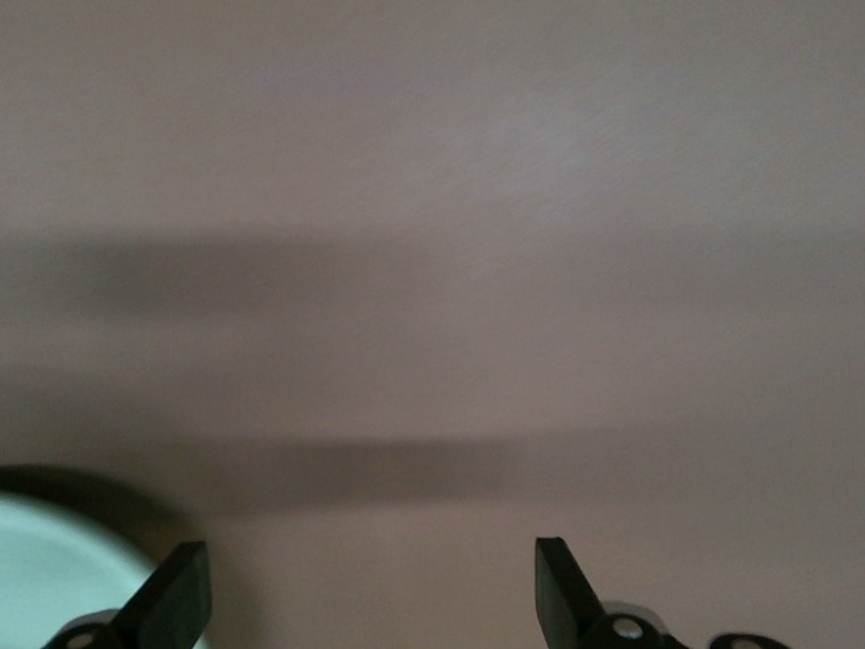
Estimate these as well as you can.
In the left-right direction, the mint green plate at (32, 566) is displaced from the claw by 148mm to the left.
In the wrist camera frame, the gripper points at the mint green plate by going down.
